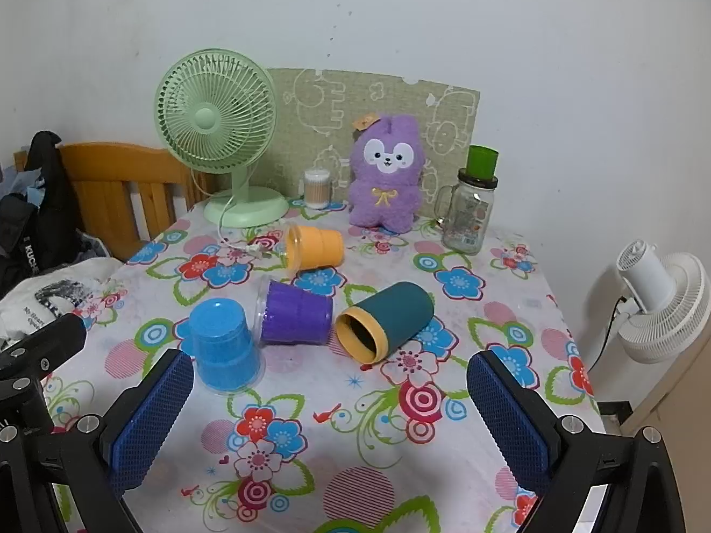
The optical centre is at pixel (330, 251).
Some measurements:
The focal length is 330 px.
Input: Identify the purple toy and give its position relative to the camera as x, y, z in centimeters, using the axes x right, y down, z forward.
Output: (10.1, -13.8, 57.4)
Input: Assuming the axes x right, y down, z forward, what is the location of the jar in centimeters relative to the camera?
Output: (24.0, -7.7, 52.0)
